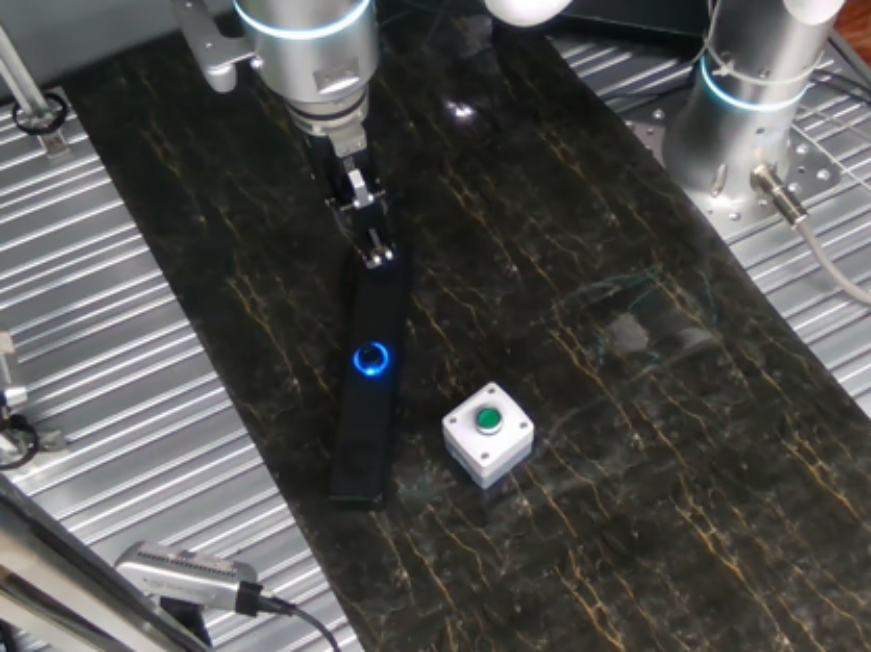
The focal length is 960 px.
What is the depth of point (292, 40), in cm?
69.5
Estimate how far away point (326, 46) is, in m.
0.698
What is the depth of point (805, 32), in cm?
98.3
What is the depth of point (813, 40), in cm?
100.2
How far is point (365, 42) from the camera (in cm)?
72.2
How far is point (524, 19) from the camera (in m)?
0.653
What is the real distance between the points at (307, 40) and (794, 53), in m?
0.555
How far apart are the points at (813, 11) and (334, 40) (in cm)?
51.3
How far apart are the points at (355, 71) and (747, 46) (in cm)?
47.4
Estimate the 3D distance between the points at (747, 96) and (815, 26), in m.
0.112
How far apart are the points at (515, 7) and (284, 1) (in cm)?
15.8
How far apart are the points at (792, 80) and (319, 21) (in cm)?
58.3
